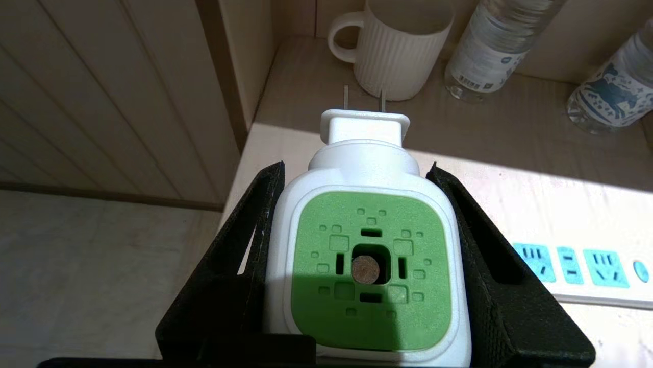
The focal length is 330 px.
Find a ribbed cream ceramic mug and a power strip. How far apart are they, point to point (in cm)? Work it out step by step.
Ribbed cream ceramic mug: pixel (404, 26), depth: about 33.4 cm
Power strip: pixel (588, 275), depth: about 28.9 cm
Difference across the image: about 28.3 cm
Depth difference = 33.4 - 28.9 = 4.5 cm
Total distance = sqrt(difference across the image^2 + depth difference^2) = sqrt(28.3^2 + 4.5^2) = 28.7 cm
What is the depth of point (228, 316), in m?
0.07
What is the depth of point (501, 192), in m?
0.35
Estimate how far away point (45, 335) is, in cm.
90.7
